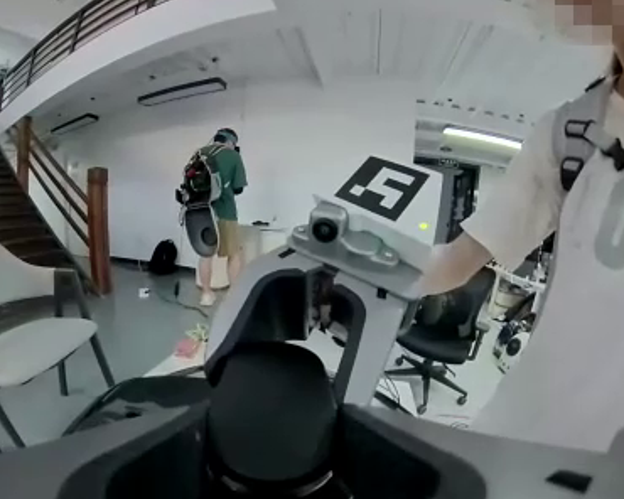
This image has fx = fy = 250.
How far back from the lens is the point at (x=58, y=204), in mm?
About 2095 mm.
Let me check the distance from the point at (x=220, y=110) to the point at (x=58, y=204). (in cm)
About 228.6 cm.
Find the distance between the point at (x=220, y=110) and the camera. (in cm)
About 294.5 cm.
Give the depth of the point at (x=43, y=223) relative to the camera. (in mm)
About 2028 mm.
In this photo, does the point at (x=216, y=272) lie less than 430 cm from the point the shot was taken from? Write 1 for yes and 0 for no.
1
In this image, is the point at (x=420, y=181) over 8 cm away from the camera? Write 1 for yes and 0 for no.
1
